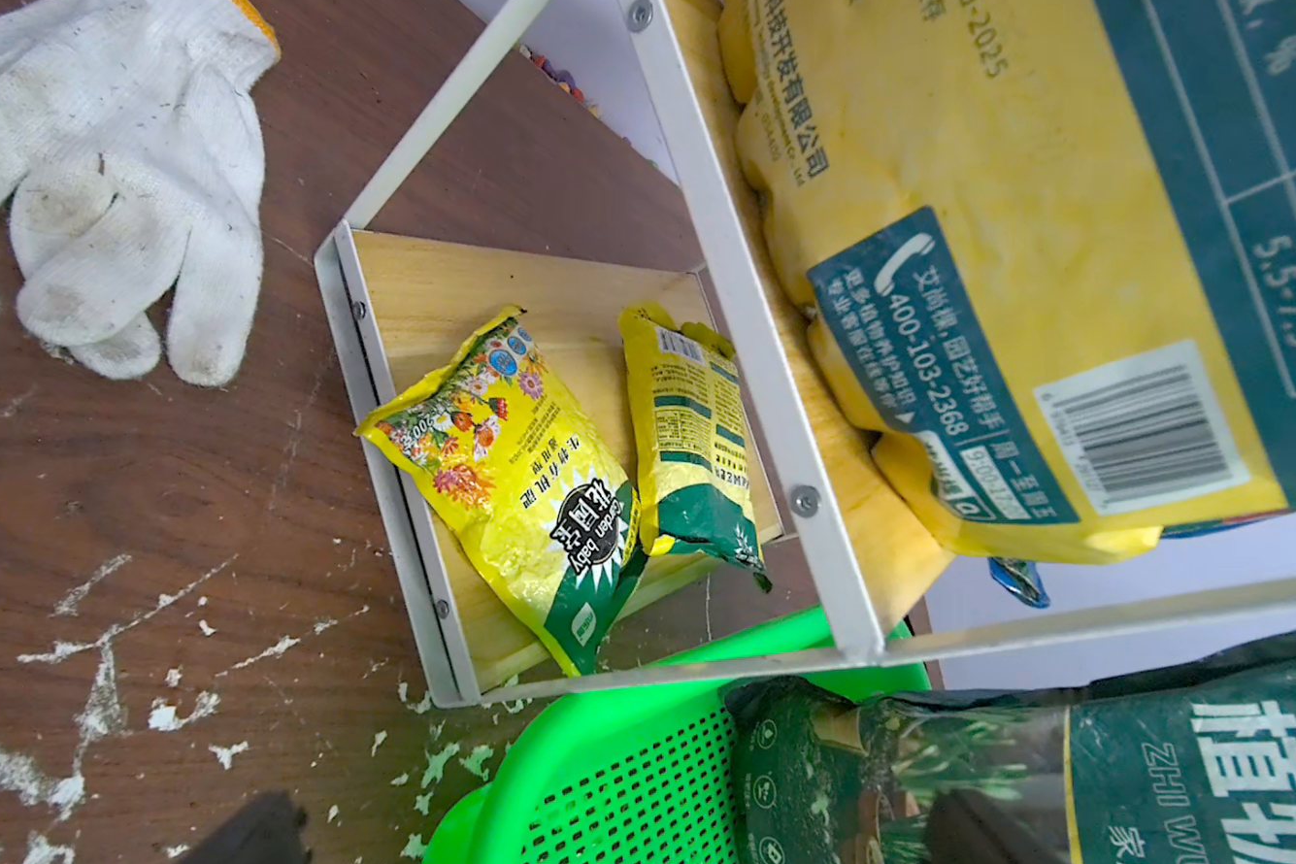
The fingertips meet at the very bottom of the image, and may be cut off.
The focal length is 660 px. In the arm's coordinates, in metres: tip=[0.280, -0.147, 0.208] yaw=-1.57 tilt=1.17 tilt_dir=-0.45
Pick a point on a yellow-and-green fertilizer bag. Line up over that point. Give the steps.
Yellow-and-green fertilizer bag: pixel (490, 435)
Spot straight below the gripper: (177, 833)
Error right in the image ≈ 0.060 m
Error up in the image ≈ 0.138 m
Image right, in the arm's axes = (cos(yaw), sin(yaw)) = (cos(-1.57), sin(-1.57)) = (0.001, -1.000)
Image up, in the arm's axes = (-sin(yaw), cos(yaw)) = (1.000, 0.001)
Move = error right × image right + error up × image up = 0.060 × (0.001, -1.000) + 0.138 × (1.000, 0.001) = (0.138, -0.060) m
New position = tip + move = (0.280, -0.147) + (0.138, -0.060) = (0.418, -0.207) m
Length of the move = √(0.138² + (-0.060)²) = 0.150 m
Lined up before the move (within 0.02 m)? 0.150 ≥ 0.02, so no
